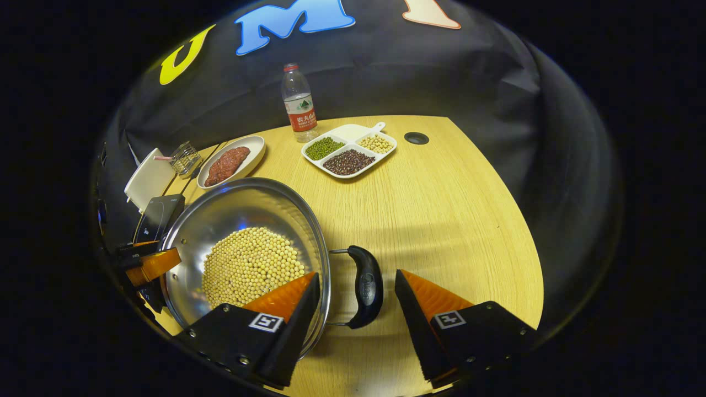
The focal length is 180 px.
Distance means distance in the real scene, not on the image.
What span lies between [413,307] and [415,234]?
0.13 meters

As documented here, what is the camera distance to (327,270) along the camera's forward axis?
124mm

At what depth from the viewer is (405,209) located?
234 mm

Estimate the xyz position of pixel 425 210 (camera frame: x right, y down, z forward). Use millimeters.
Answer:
(98, 12, 229)

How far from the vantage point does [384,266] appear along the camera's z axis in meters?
0.19

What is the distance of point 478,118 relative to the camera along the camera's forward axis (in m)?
0.38

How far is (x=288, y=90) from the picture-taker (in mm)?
276

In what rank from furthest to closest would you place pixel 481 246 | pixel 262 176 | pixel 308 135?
pixel 308 135, pixel 262 176, pixel 481 246

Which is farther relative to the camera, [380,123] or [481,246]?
[380,123]

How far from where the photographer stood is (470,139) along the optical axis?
17.34 inches

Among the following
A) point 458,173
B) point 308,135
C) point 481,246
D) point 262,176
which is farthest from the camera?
point 308,135

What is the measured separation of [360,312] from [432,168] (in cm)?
27.1

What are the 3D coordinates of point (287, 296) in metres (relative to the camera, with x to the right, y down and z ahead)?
(-0.045, 0.072, 0.098)

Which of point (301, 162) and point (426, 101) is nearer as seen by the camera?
point (301, 162)

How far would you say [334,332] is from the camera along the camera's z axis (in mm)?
140

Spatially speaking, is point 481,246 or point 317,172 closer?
point 481,246

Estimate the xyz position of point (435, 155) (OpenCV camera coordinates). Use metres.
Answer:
(0.158, -0.105, 0.306)

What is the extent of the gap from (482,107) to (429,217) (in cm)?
46.2

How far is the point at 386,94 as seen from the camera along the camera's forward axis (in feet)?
1.28

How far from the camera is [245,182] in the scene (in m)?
0.20

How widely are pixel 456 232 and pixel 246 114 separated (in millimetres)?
649

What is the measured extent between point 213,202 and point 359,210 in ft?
0.73

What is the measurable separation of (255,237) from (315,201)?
112 millimetres
